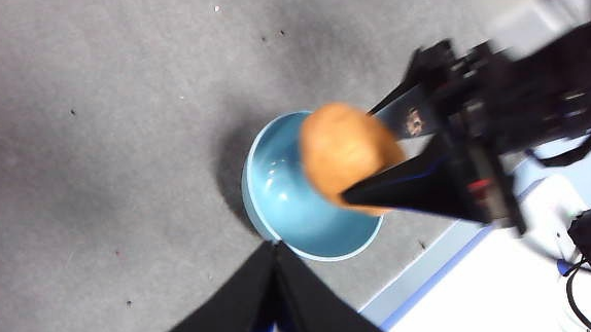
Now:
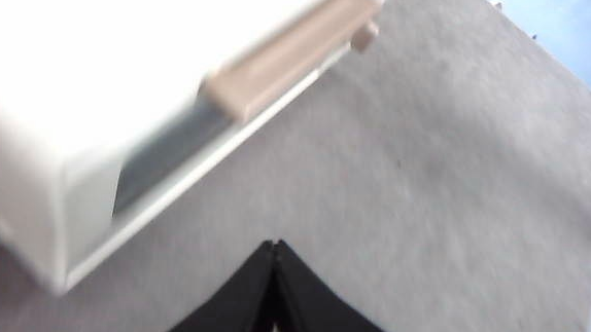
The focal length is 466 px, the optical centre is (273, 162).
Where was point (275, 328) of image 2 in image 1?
on the gripper
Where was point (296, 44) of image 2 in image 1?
out of view
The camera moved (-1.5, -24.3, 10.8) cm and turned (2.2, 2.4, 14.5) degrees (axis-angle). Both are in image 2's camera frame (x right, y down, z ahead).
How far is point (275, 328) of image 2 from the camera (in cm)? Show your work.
In image 1: it moves with the camera, so can't triangulate
Estimated depth ≈ 12.0 cm
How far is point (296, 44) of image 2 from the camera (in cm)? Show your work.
In image 1: out of view, so can't triangulate
Estimated depth ≈ 25.5 cm
